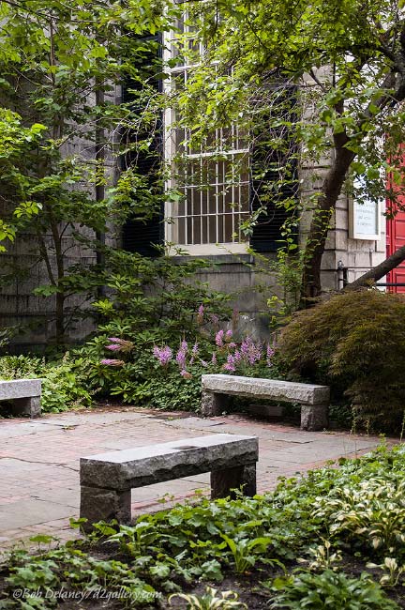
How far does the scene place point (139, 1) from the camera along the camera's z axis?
8.24 metres

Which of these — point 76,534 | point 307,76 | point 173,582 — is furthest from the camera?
point 307,76

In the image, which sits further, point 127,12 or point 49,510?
point 127,12

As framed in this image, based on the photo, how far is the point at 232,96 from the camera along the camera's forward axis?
9.70m

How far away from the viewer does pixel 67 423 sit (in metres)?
10.4

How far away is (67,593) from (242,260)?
10007mm

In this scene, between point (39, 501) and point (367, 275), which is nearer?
point (39, 501)

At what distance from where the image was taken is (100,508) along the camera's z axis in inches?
213

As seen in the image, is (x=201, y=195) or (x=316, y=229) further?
(x=201, y=195)

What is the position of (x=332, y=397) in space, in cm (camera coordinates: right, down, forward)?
(159, 113, 1059)

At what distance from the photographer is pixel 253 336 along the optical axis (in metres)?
13.6

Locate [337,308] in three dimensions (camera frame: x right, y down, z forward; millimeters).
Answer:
(1561, 38, 10047)

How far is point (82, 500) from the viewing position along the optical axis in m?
5.51

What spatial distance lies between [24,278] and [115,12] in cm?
624

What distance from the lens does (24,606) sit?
3.74m

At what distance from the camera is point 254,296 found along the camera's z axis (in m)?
13.7

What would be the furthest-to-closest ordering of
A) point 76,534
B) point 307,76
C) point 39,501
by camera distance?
point 307,76, point 39,501, point 76,534

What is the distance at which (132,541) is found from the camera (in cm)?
485

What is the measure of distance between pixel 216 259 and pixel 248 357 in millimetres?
2982

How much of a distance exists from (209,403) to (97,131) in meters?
5.38

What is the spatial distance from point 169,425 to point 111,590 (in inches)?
241

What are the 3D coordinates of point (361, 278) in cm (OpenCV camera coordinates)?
(207, -35, 1128)

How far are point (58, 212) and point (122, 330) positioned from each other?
2.06 m
